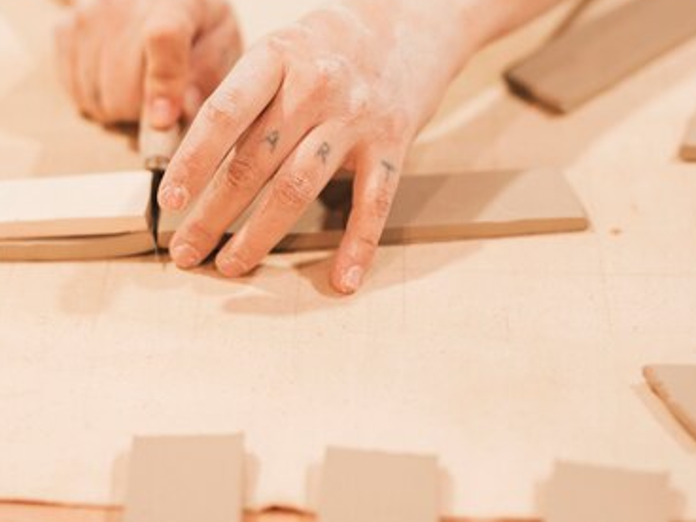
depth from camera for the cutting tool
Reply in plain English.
The cutting tool lies at roughly 91.0 cm from the camera.
